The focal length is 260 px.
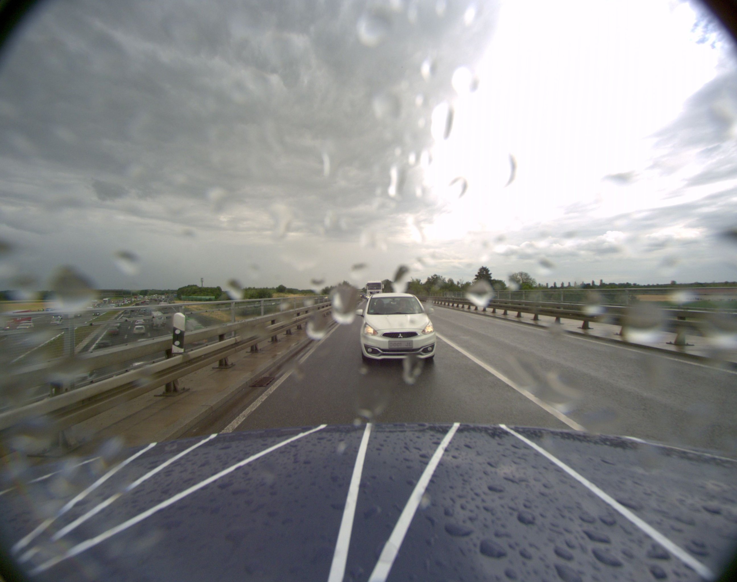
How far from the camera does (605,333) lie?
8.36 metres

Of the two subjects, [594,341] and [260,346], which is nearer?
[260,346]

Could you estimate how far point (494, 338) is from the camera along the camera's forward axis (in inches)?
330

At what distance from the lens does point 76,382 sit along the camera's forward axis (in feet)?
8.27

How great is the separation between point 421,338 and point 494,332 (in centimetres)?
532

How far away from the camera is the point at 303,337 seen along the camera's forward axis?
9.18 metres

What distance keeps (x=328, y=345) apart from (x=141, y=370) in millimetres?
5116

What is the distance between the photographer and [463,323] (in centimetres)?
1228

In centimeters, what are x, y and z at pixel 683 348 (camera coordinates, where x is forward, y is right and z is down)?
(600, 726, 126)

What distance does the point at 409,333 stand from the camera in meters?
5.53

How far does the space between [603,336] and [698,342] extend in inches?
96.4

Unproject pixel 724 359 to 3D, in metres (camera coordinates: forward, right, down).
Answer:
(5.29, 7.25, 1.33)

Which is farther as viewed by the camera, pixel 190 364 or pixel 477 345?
pixel 477 345

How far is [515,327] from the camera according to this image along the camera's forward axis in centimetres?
1066

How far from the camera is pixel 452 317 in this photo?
1485 centimetres

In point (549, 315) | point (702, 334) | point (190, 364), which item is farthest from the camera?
point (549, 315)

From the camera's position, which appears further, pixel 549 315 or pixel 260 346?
pixel 549 315

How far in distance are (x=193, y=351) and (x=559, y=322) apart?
11.7 m

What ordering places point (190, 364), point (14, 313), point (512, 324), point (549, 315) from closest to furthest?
point (190, 364) < point (549, 315) < point (512, 324) < point (14, 313)

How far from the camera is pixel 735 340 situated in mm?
4934

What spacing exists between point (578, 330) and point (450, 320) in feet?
17.6

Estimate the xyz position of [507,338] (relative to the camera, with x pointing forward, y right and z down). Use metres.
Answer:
(8.37, 4.46, 1.45)

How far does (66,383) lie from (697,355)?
34.3 ft
